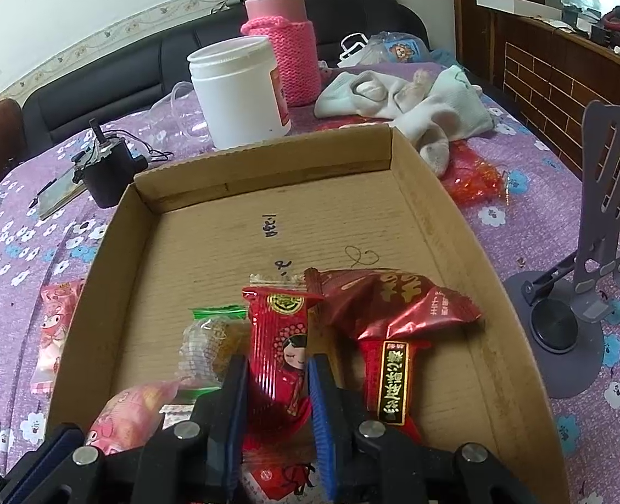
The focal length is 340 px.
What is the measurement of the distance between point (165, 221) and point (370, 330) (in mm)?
186

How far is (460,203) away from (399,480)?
0.661 ft

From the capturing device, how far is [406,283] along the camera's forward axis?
143 mm

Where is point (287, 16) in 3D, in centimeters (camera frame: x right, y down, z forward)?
(-1.9, -26.6, 31.4)

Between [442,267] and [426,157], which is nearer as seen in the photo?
[442,267]

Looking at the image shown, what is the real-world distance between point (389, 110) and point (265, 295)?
25.0cm

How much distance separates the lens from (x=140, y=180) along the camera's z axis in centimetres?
23.6

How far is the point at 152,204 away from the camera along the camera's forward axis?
0.822 ft

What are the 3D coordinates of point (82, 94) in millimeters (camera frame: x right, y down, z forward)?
(-975, -722, 1117)

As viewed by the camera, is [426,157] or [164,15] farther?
[164,15]

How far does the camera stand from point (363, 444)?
72 millimetres

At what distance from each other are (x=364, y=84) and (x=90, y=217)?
30.8 cm

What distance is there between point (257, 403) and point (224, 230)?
0.146m

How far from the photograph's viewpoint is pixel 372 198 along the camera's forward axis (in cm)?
23.4

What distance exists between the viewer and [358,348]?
0.148m

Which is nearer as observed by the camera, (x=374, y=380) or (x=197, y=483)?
(x=197, y=483)

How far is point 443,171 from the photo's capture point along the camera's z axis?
24.6 cm

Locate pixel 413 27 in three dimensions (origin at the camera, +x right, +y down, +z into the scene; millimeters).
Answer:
(451, -936, 1135)

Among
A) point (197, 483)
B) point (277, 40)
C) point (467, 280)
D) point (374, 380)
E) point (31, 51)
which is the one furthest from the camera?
point (31, 51)

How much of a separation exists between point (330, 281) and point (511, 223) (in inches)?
5.81

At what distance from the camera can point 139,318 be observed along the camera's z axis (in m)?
0.189

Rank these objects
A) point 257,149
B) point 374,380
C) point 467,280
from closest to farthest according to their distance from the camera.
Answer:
point 374,380 < point 467,280 < point 257,149

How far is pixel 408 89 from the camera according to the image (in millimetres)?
272
